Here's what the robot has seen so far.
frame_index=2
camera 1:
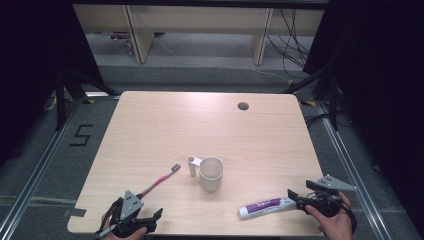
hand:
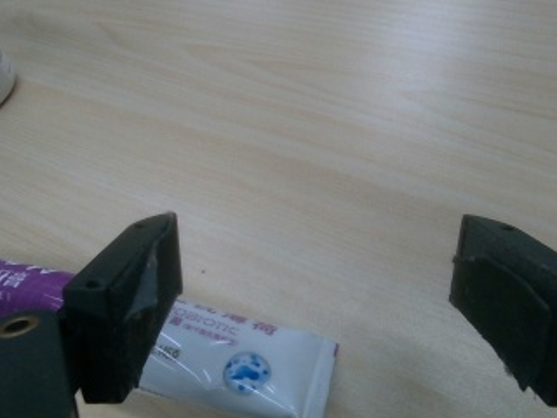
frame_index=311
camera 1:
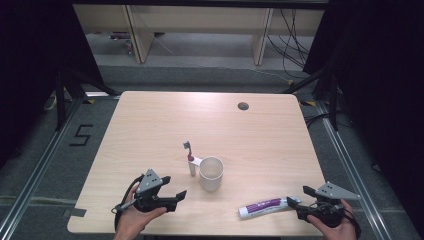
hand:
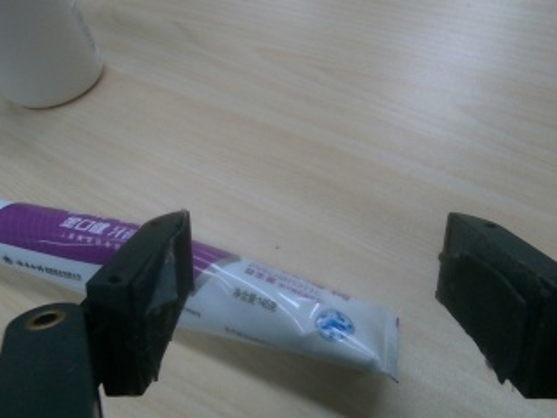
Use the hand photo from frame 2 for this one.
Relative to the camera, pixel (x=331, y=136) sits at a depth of 19.1 centimetres.
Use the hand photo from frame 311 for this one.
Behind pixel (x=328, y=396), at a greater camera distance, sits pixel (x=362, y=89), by 9.9 centimetres.
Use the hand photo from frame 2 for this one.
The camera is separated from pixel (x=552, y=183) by 16.1 centimetres.
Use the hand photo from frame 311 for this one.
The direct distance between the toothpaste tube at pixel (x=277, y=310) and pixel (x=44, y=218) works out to 10.7 centimetres.
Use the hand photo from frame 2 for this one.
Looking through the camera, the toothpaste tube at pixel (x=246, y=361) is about 10.6 centimetres away.
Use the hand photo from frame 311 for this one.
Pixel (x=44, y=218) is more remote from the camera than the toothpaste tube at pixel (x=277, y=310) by 3.2 centimetres.
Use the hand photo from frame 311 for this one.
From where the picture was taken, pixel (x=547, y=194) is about 18.3 centimetres away.
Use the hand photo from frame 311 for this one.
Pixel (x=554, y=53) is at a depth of 24.5 centimetres.
